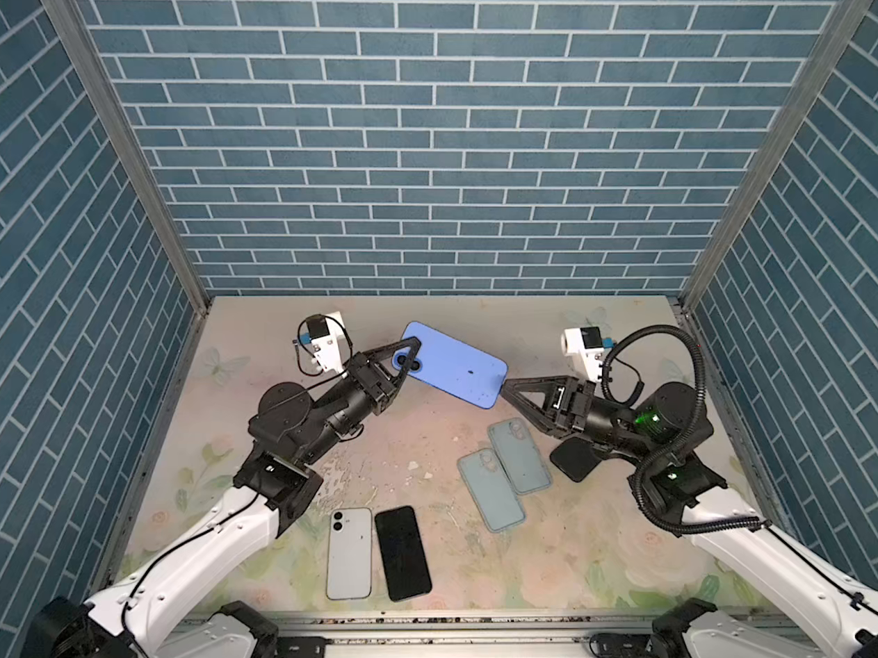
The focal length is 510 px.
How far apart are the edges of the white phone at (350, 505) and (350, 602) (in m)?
0.15
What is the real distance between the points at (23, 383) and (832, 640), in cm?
97.3
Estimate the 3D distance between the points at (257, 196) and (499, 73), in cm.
52.8
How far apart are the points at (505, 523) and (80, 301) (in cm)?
80.1
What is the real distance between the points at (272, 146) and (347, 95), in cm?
18.2
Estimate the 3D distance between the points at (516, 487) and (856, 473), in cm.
52.3
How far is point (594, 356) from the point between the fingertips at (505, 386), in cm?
12.5
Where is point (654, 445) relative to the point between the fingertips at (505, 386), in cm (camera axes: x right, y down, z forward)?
15.6, 6.0, -8.2
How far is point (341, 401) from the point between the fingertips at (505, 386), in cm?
20.8
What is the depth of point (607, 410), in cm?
62.4
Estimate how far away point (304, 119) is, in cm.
93.1
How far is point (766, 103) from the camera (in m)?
0.92
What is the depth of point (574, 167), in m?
1.01
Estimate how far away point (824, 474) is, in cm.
85.8
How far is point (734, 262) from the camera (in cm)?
110.3
